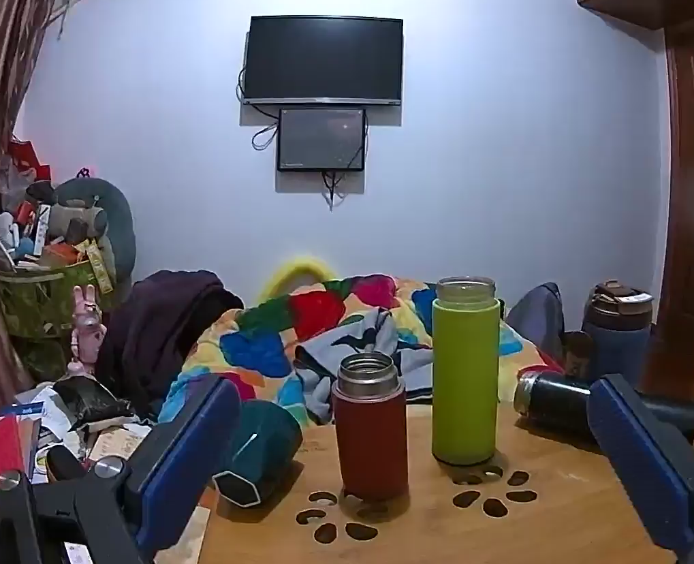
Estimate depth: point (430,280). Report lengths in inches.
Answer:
~84 in
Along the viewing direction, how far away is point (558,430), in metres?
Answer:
~0.41 m
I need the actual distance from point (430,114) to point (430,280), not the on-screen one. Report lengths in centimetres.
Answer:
~85 cm
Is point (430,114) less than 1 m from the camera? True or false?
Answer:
false
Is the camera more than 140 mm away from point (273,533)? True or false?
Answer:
true
